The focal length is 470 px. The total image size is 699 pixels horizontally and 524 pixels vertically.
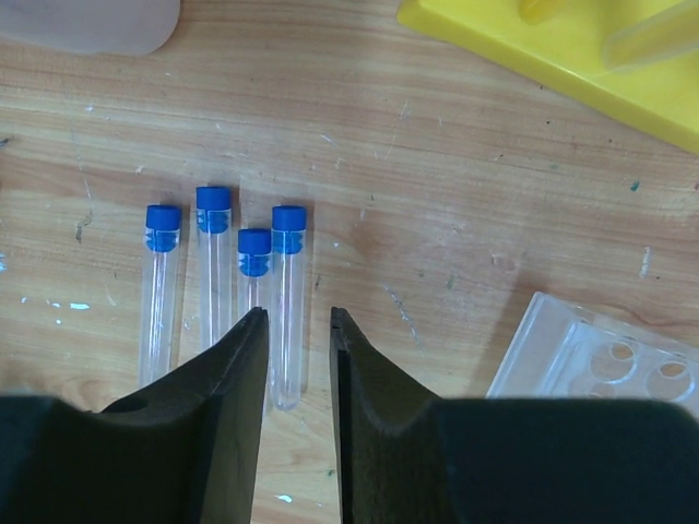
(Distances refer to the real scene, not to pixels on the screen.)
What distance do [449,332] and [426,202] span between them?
5.3cm

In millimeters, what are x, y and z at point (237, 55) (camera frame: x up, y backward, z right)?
(76, -170, -41)

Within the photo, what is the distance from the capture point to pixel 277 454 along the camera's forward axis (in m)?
0.21

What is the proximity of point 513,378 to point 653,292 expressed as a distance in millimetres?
61

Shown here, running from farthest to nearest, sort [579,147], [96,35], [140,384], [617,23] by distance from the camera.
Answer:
[140,384], [579,147], [617,23], [96,35]

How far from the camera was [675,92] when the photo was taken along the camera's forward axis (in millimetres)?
153

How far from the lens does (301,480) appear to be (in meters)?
0.21

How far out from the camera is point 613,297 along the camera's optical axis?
183mm

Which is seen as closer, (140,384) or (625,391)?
(625,391)

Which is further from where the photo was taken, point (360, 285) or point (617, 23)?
point (360, 285)

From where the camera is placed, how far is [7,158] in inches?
7.19

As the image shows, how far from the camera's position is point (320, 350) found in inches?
7.65

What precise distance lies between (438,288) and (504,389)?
0.150 feet

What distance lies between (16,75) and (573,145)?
8.41 inches

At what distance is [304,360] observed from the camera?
19.6cm

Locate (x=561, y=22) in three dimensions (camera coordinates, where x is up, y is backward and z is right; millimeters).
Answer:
(75, -150, 66)

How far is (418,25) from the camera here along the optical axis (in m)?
0.16
